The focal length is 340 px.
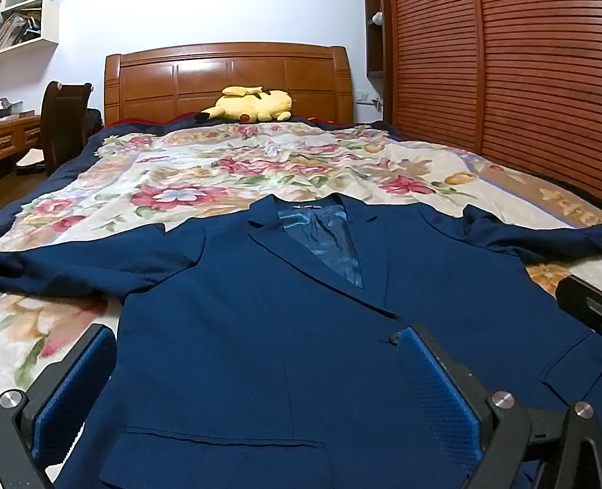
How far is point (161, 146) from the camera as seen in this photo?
4.302 ft

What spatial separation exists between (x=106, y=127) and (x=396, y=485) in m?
1.86

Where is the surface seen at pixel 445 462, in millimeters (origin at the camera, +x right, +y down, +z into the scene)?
(90, 127, 156)

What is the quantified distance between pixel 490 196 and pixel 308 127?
3.510 ft

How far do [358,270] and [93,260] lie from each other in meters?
0.32

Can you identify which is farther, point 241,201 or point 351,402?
point 241,201

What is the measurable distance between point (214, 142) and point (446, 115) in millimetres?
1010

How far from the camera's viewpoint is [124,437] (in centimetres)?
16.0

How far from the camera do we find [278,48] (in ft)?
5.75

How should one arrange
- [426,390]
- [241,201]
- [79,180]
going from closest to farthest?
[426,390] → [241,201] → [79,180]

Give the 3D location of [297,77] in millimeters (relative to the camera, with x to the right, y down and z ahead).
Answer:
(3, -973, 1811)

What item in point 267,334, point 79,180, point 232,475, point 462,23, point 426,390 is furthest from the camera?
point 462,23

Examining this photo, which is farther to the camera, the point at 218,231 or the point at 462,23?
the point at 462,23

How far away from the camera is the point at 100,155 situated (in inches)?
46.49

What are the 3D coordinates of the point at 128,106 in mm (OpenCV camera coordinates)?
(-940, -774, 1581)

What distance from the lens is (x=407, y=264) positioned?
414 millimetres

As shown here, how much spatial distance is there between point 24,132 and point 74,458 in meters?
1.89

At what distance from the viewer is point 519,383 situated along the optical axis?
208 mm

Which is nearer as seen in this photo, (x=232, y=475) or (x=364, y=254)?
(x=232, y=475)

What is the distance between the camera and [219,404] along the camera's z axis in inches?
8.08

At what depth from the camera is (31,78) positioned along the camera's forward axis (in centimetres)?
139.1

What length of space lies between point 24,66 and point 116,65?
0.68 m

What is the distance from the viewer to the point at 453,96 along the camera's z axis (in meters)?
1.21
